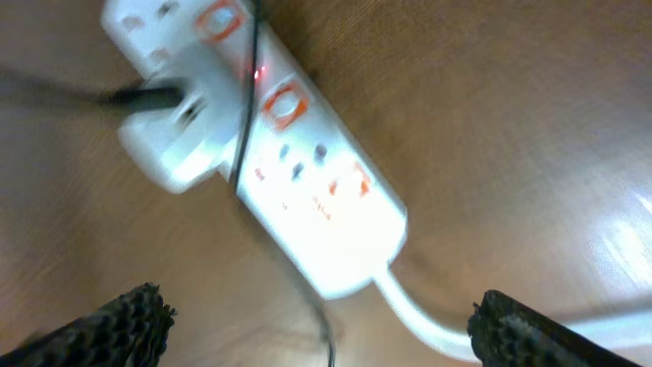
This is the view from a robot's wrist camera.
Query: For this image, determine the depth of point (x=370, y=332).
Result: 0.235 meters
Query: Depth to point (x=257, y=275), please.
Result: 0.247 meters
Query: what depth is point (x=132, y=210) at
Result: 0.262 meters
